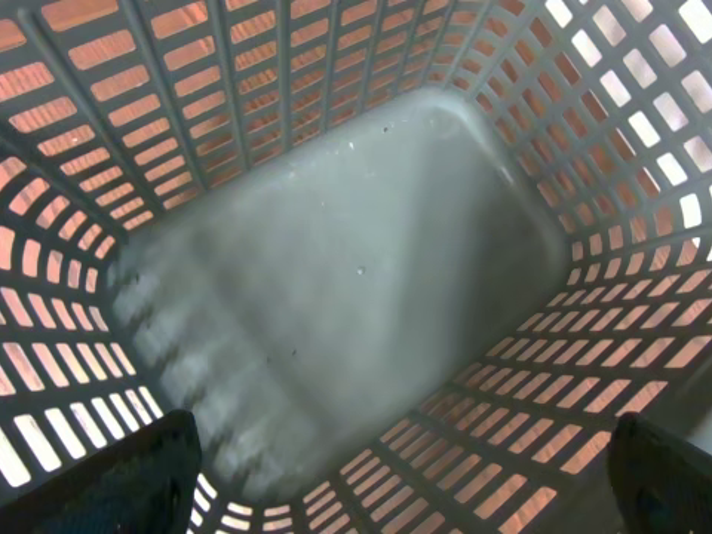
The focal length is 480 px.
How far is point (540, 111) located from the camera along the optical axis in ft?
1.120

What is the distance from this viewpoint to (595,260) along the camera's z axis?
0.365 m

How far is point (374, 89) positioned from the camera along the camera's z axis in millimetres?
347

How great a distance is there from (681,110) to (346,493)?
30.1 cm

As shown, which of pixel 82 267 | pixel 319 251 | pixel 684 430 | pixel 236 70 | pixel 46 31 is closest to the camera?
pixel 684 430

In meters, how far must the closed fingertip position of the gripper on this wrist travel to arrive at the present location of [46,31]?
0.193

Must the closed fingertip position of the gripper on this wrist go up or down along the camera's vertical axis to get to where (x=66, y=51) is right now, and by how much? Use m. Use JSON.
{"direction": "up", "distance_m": 0.118}

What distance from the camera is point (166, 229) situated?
0.348 metres

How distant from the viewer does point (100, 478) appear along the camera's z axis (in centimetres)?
7.0

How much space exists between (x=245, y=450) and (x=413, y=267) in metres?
0.176

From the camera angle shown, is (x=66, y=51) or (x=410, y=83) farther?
(x=410, y=83)

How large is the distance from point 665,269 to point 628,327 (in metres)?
0.058

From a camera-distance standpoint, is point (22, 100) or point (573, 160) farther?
point (573, 160)

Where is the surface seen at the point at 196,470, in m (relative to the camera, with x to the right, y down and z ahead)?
(-0.032, 0.042, 0.101)

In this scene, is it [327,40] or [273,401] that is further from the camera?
[273,401]

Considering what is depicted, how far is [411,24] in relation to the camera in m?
0.295

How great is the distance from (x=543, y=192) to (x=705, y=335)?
207 millimetres

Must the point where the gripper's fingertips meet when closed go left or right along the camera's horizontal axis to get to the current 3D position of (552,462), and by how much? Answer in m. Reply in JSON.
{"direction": "right", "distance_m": 0.078}

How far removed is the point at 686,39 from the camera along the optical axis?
9.36 inches

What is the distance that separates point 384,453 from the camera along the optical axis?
31.4 cm

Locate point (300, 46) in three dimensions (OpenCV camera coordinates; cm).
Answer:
(-2.9, -11.8, 26.0)

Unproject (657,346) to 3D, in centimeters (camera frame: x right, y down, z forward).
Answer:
(14.9, 3.9, 22.4)

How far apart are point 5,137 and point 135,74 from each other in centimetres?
5.8

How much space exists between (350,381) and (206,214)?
158 mm

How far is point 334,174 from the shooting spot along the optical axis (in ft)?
1.236

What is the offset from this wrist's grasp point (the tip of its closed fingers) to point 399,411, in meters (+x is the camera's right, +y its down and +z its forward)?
(0.025, 0.072, 0.255)

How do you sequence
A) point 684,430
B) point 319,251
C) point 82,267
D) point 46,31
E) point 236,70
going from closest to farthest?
1. point 684,430
2. point 46,31
3. point 236,70
4. point 82,267
5. point 319,251
